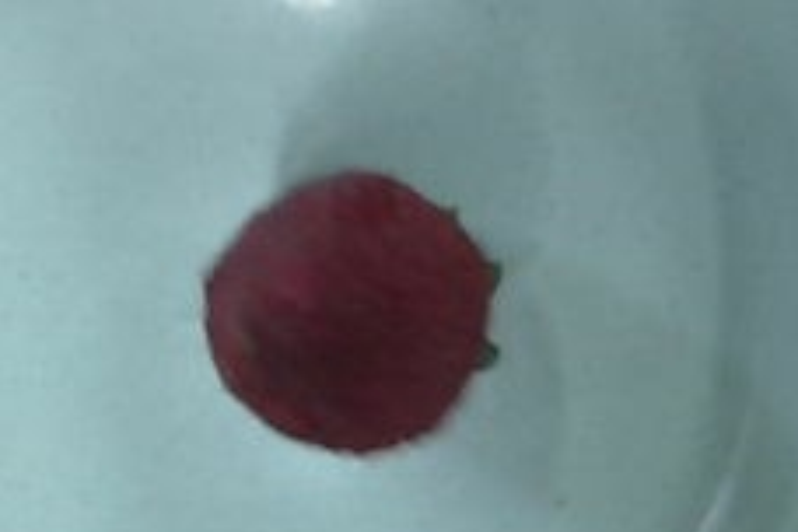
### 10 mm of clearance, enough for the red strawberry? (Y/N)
N

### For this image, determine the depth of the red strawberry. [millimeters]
Approx. 181 mm

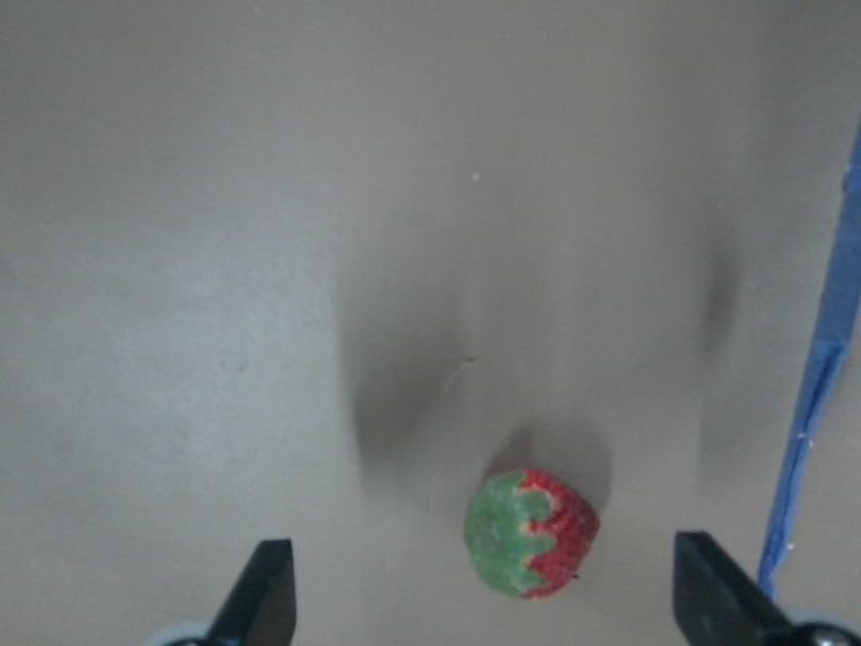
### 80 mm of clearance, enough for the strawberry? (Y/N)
Y

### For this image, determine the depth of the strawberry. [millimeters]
Approx. 158 mm

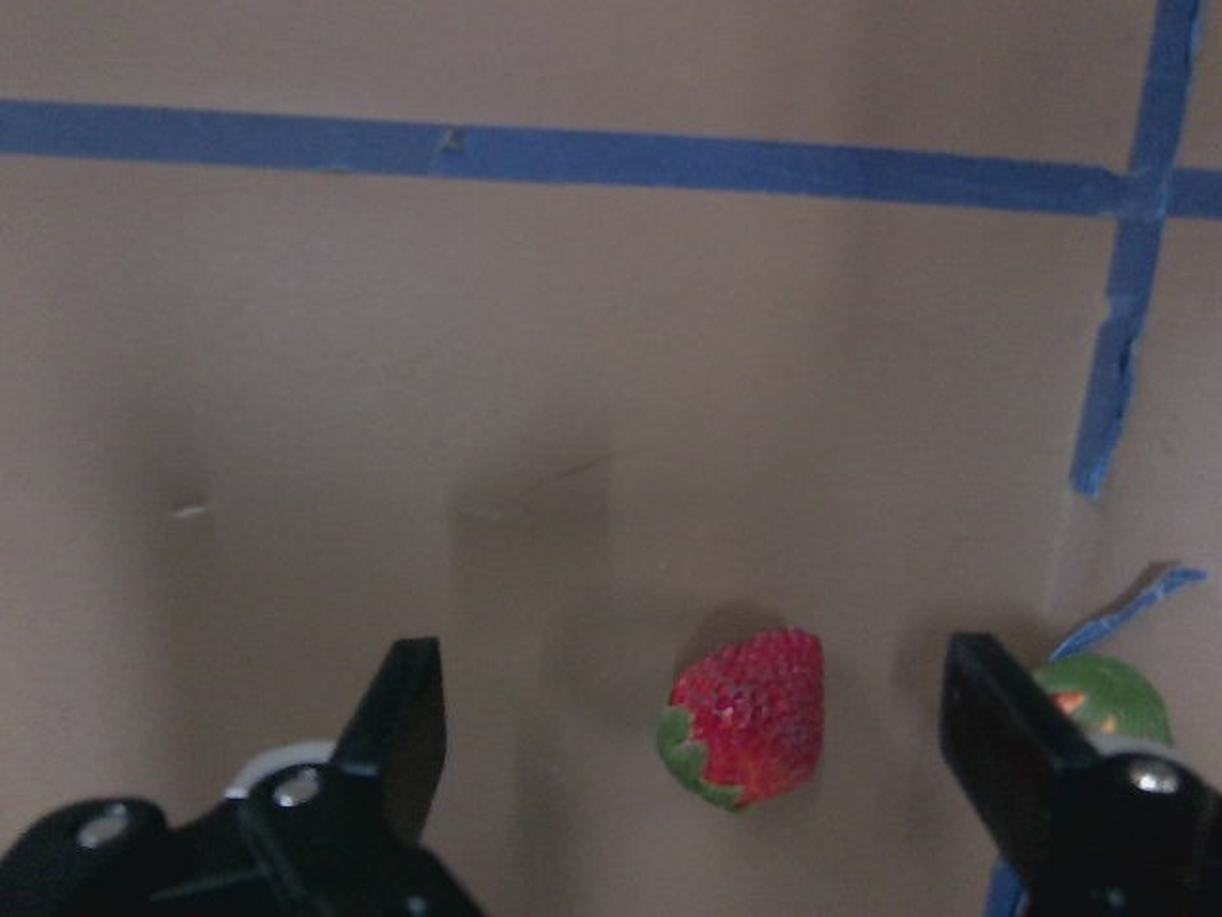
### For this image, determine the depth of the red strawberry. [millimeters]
Approx. 169 mm

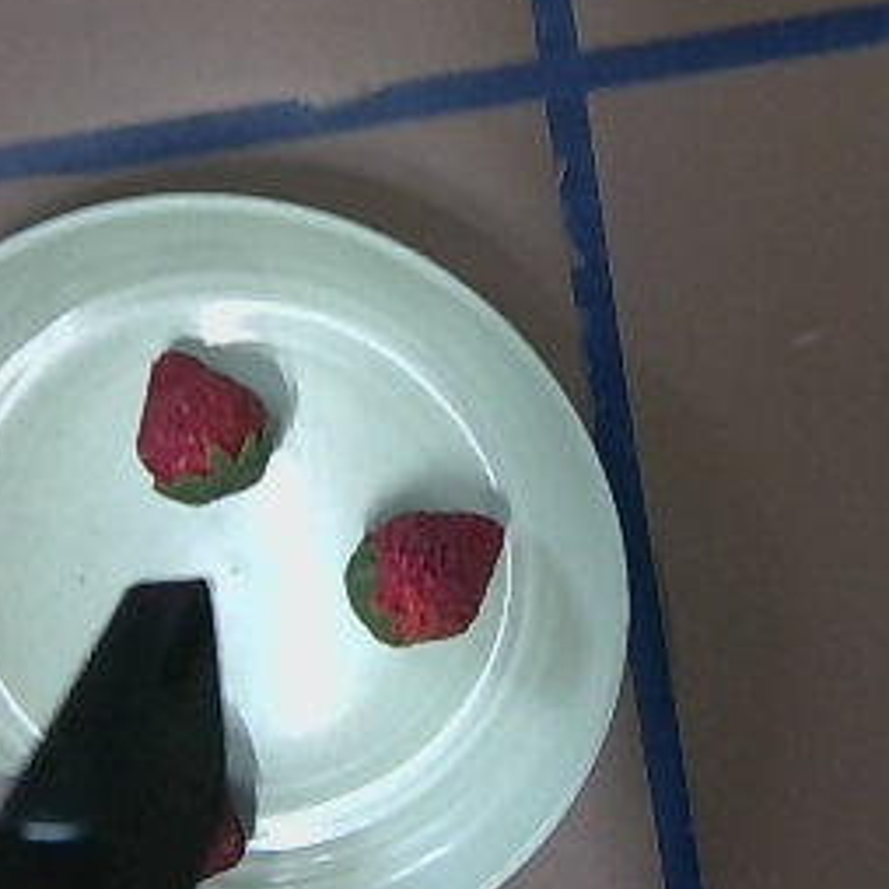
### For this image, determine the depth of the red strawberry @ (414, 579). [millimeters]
Approx. 384 mm

